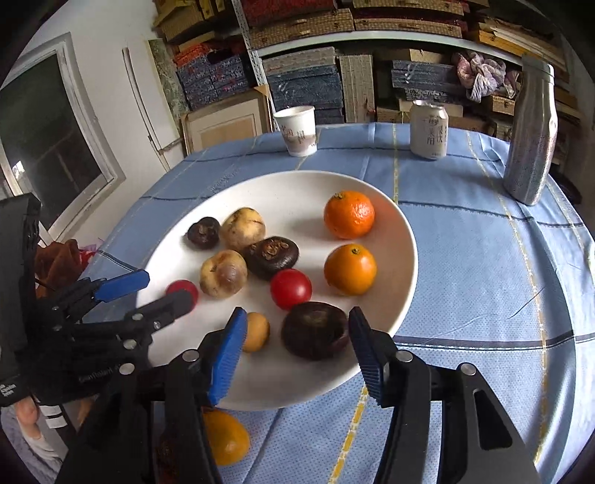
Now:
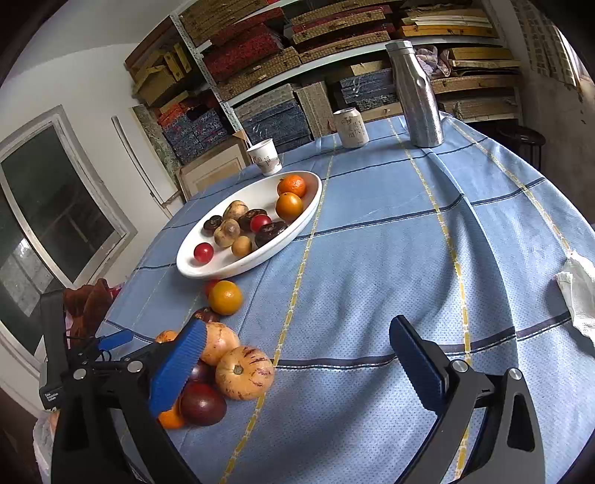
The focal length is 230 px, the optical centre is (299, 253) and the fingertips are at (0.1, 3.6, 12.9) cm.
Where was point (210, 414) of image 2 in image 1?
out of view
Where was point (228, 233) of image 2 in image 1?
[226, 284]
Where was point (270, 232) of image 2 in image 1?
[317, 332]
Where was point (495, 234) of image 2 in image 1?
out of view
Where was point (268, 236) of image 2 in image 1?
[311, 341]
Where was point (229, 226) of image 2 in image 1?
[229, 269]
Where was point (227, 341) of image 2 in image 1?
out of view
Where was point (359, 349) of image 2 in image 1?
out of view
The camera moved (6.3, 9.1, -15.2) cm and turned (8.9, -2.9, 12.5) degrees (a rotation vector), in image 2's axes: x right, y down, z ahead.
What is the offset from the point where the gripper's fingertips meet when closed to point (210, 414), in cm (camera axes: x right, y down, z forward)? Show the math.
In image 1: out of view, so can't triangulate
Estimated depth: about 13.2 cm
Right of the camera: about -6.7 cm
Down from the camera: about 12.1 cm
From the fingertips = (right, down, depth) - fingertips = (-6.7, 12.1, 13.2) - (0.1, 3.6, 12.9) = (-6.8, 8.5, 0.3) cm
Between the fingers? no
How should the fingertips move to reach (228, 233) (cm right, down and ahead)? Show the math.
In image 1: (226, 284)
Lens distortion: small
Corrected for the turn = (226, 284) rotated by (-8.9, 2.9, -12.5) degrees = (249, 335)
Shift in y = 335 - 233 = 102 px
Pixels from centre = 335 - 253 = 82 px
Depth = (focal length * move down - pixels from centre * move ahead) / shift = (230 * 9.1 - 82 * (-15.2)) / 102 = (2093 - (-1246.4)) / 102 = 3339.4 / 102 = 32.7 cm
Right of the camera: about -10.4 cm
Down from the camera: about -3.0 cm
From the fingertips = (right, down, depth) - fingertips = (-10.4, -3.0, 32.7) - (0.1, 3.6, 12.9) = (-10.5, -6.6, 19.8) cm
Between the fingers? no
